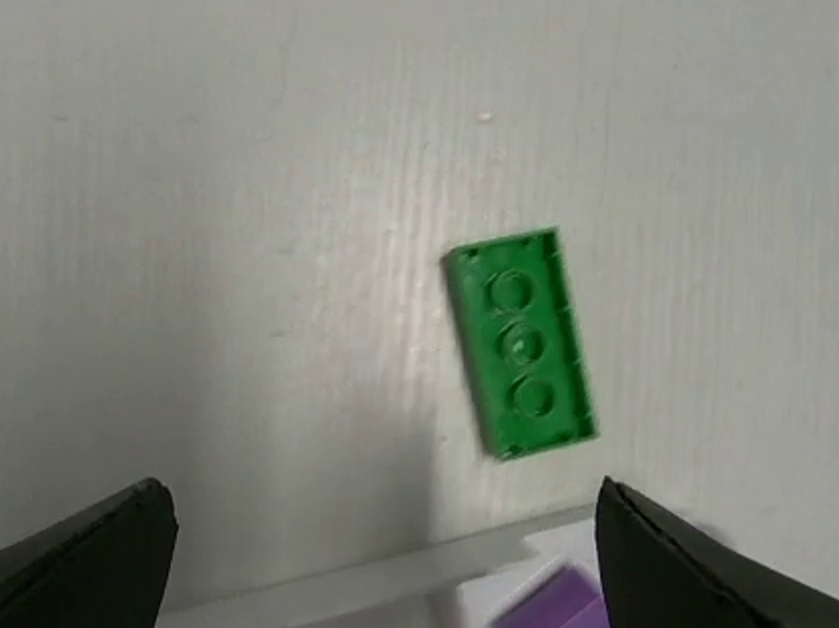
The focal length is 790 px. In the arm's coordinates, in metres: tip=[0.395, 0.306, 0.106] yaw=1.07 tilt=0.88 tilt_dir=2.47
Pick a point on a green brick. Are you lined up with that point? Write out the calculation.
Green brick: at (506, 281)
Where the gripper would land if lowered straight down: (336, 462)
Offset right in the image: about 0.049 m
Offset up in the image: about 0.053 m
Image right, in the arm's axes = (cos(yaw), sin(yaw)) = (cos(1.07), sin(1.07)) = (0.480, 0.877)
Image up, in the arm's axes = (-sin(yaw), cos(yaw)) = (-0.877, 0.480)
Move = offset right * image right + offset up * image up = 0.049 * (0.480, 0.877) + 0.053 * (-0.877, 0.480) = (-0.023, 0.068) m
Target = tip + move = (0.395, 0.306) + (-0.023, 0.068) = (0.372, 0.374) m
Distance to move = sqrt((-0.023)^2 + 0.068^2) = 0.072 m
Lined up (within 0.02 m)? 0.072 >= 0.02, so no
